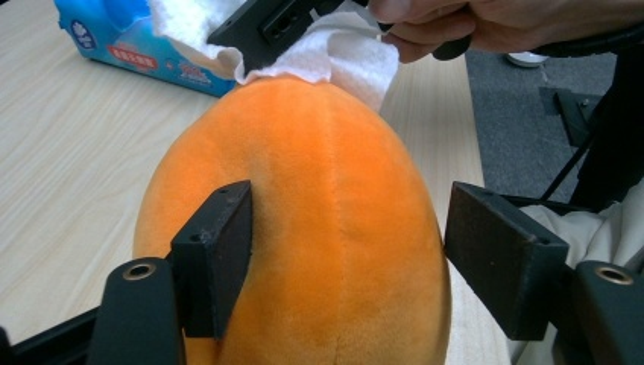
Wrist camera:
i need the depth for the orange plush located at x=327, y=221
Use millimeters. 85 mm
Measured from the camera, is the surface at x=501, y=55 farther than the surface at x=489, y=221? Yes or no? yes
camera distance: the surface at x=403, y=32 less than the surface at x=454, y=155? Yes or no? yes
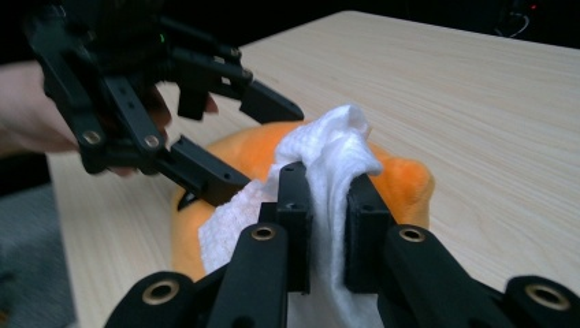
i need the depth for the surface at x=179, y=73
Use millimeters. 180 mm
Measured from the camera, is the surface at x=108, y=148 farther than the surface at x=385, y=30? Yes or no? no
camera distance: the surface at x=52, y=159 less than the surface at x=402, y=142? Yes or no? no
